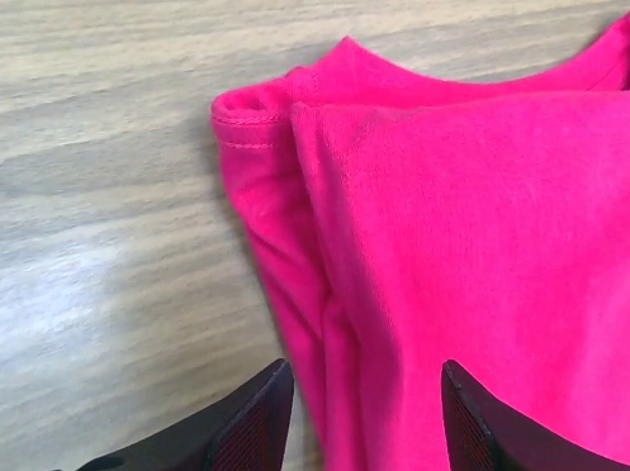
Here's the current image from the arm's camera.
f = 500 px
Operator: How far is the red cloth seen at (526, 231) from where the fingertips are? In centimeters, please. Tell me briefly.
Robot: Approximately 8.6 centimeters.
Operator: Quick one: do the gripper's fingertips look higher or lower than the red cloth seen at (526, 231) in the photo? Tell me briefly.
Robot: In the photo, the gripper's fingertips appear lower than the red cloth seen at (526, 231).
